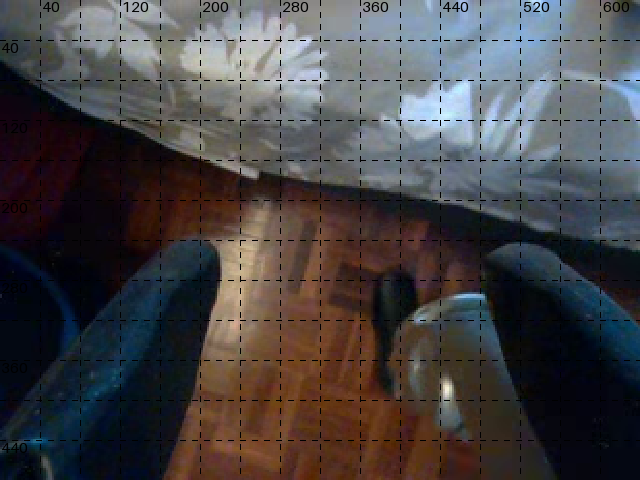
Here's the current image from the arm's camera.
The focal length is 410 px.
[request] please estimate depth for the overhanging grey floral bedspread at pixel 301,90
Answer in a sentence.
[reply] That's 10.5 in.
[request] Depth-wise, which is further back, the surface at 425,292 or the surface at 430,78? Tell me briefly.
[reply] Farther: the surface at 425,292
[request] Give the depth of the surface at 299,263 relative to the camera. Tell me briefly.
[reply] 26.3 in or so.
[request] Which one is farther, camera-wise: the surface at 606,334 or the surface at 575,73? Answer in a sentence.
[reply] The surface at 575,73, it's more distant.
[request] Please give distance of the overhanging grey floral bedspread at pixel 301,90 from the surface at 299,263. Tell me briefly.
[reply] About 16.7 in apart.
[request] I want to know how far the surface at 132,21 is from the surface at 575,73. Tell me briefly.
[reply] About 11.0 in apart.
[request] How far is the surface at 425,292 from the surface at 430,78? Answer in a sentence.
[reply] That's roughly 17.9 in.
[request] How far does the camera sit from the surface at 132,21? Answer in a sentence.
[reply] It's 10.4 in away.
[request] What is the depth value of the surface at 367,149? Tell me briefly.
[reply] Approximately 11.4 in.
